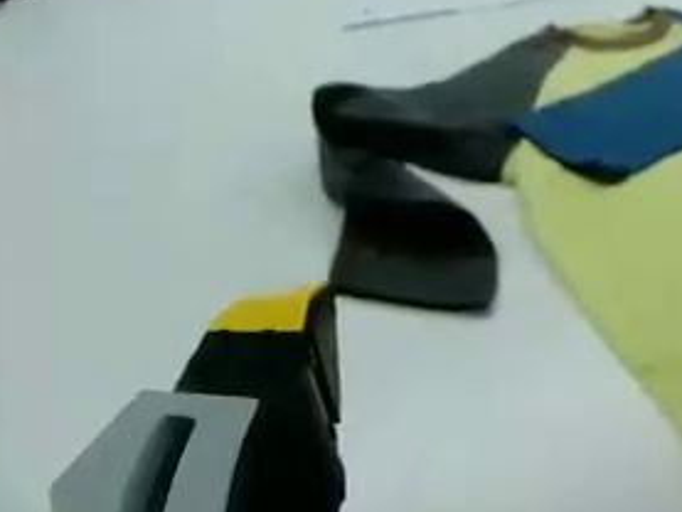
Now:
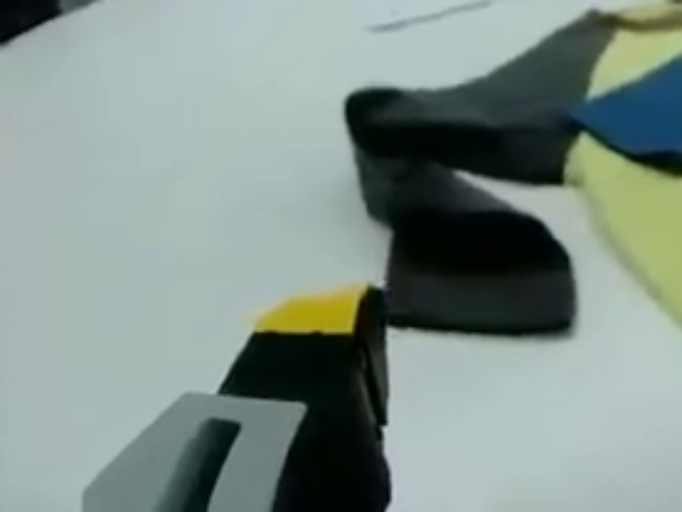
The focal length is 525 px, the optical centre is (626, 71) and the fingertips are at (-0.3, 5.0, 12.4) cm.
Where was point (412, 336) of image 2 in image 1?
[355, 305]
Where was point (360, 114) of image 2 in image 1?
[326, 107]
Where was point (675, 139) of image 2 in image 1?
[608, 150]
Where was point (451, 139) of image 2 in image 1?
[405, 136]
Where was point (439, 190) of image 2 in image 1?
[391, 184]
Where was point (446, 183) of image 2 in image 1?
[398, 176]
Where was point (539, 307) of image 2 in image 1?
[466, 288]
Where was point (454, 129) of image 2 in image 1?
[408, 128]
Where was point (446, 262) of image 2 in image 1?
[389, 243]
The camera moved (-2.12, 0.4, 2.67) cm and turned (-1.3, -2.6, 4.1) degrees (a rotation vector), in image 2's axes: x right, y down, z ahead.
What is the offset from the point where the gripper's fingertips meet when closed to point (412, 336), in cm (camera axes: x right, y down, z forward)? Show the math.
Match in image 1: (355, 305)
Lens distortion: too large to triangulate
Depth by eye ≈ 18.6 cm
Right of the camera ≈ -9.0 cm
Down from the camera ≈ 11.1 cm
From the fingertips = (right, down, depth) - fingertips = (-9.0, 11.1, 18.6) - (-0.3, 5.0, 12.4) = (-8.7, 6.1, 6.2) cm
Between the fingers? no
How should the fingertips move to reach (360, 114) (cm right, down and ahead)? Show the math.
Match in image 1: (326, 107)
Lens distortion: too large to triangulate
Depth by eye ≈ 25.1 cm
Right of the camera ≈ -14.0 cm
Down from the camera ≈ 2.3 cm
From the fingertips = (right, down, depth) - fingertips = (-14.0, 2.3, 25.1) - (-0.3, 5.0, 12.4) = (-13.7, -2.7, 12.7) cm
Between the fingers? no
